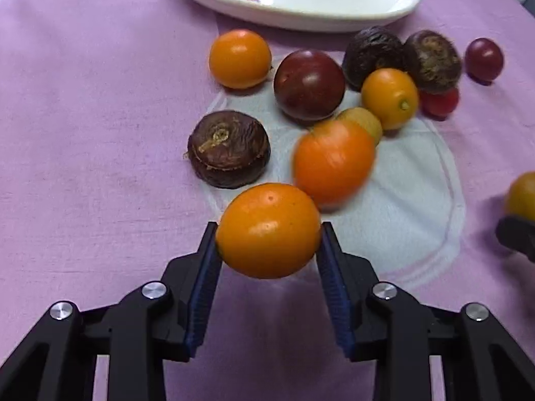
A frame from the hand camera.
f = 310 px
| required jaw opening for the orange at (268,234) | 3.7 cm. |
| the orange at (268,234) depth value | 10.0 cm. |
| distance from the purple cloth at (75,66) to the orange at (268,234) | 20.5 cm. |
